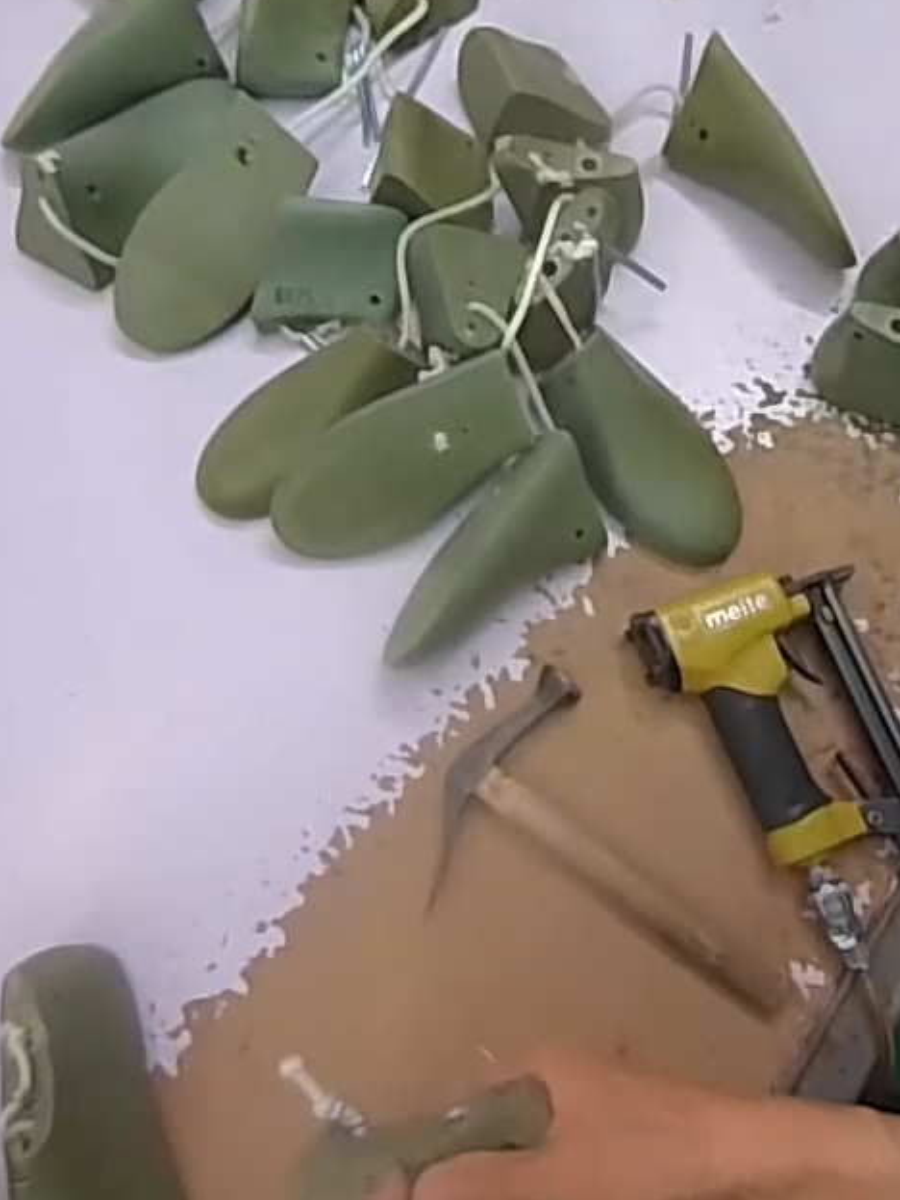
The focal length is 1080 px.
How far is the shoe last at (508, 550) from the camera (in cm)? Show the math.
Edges: (386, 664), (583, 467)
Actual size ≈ 17.1 cm
Size in pixels = sqrt((583 - 386)^2 + (664 - 467)^2) = 279 px
Depth = focal length * actual size / size in pixels = 1080 * 17.1 / 279 = 66.2 cm
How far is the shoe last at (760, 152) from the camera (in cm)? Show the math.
Edges: (695, 66), (853, 267)
Actual size ≈ 17.6 cm
Size in pixels = sqrt((853 - 695)^2 + (267 - 66)^2) = 256 px
Depth = focal length * actual size / size in pixels = 1080 * 17.6 / 256 = 74.2 cm
